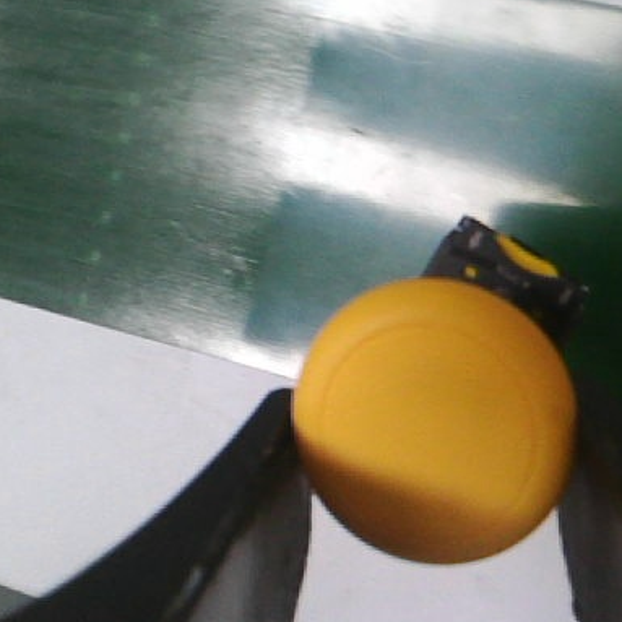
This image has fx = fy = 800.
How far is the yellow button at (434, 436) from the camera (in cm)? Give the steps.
True span ≈ 3.5 cm
Opposite edges: (434, 278), (434, 561)
Span in pixels = 561 − 278 = 283 px
Depth = focal length × true span / span in pixels = 800 × 3.5 / 283 = 9.9 cm
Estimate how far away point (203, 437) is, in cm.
36.0
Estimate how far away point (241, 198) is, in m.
0.28
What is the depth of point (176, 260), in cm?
28.6
